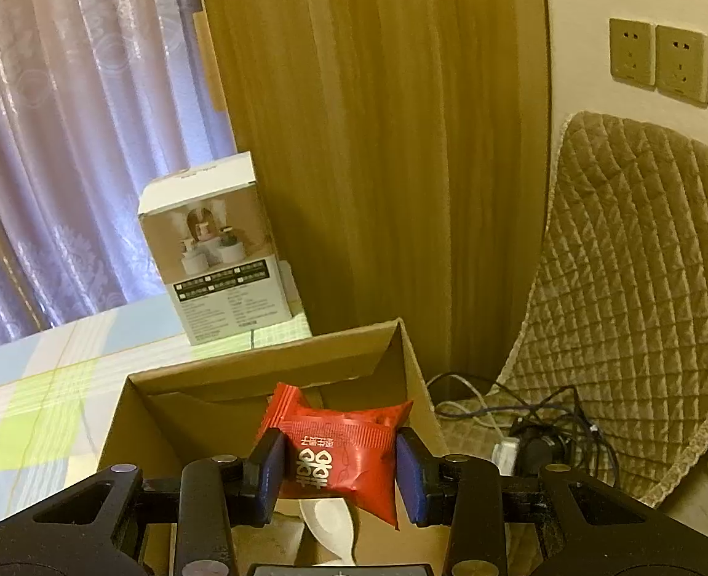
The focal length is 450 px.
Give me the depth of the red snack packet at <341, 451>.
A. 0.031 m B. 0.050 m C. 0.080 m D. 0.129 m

D. 0.129 m

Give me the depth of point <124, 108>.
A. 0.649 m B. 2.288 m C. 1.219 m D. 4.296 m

C. 1.219 m

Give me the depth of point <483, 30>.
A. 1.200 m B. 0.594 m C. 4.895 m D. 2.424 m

B. 0.594 m

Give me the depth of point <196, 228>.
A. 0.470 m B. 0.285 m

A. 0.470 m

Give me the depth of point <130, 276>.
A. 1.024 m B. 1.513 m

B. 1.513 m

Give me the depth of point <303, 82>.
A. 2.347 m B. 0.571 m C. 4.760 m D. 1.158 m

B. 0.571 m

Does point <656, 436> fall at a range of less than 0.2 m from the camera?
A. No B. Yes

A. No

